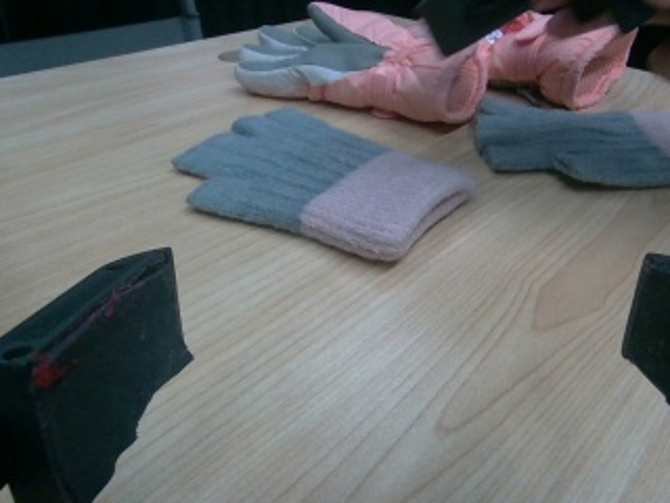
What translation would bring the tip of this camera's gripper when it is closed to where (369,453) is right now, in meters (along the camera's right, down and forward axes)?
(-0.006, 0.051, 0.019)

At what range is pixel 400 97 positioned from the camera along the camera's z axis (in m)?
0.301

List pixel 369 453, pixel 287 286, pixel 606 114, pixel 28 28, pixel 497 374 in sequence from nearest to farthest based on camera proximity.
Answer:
pixel 369 453
pixel 497 374
pixel 287 286
pixel 606 114
pixel 28 28

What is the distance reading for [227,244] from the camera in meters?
0.213

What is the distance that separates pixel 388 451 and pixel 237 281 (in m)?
0.095

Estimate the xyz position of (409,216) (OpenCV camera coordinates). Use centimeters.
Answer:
(3.3, -1.5, 20.2)

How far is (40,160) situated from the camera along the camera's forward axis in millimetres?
287

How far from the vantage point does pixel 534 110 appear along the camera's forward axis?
31.7 cm

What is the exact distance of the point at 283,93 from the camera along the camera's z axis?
352 mm

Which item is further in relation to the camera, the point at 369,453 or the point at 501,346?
the point at 501,346

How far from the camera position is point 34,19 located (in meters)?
1.415

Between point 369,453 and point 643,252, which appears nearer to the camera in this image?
point 369,453

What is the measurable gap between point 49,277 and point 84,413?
0.161 meters

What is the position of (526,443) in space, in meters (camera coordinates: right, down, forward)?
(0.057, 0.057, 0.132)

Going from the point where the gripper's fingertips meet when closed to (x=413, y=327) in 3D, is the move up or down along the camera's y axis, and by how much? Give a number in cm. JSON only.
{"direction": "down", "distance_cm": 2.1}

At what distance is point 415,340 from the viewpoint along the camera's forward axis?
0.540 feet

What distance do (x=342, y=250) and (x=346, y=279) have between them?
0.021 m

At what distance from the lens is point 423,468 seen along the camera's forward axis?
0.128 metres

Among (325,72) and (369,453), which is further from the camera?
(325,72)

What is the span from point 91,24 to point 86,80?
135.4 centimetres

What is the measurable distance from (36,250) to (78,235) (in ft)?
0.059

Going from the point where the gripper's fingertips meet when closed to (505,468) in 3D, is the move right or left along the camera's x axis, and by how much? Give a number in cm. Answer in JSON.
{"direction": "right", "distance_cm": 3.3}

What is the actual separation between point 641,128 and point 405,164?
0.549 feet

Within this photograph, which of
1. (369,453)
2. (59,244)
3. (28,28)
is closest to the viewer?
(369,453)

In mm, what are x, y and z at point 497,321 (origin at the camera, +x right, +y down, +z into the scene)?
(62, 27, 171)

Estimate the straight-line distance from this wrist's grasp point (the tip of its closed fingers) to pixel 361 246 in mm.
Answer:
88

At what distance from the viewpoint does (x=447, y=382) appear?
0.493 ft
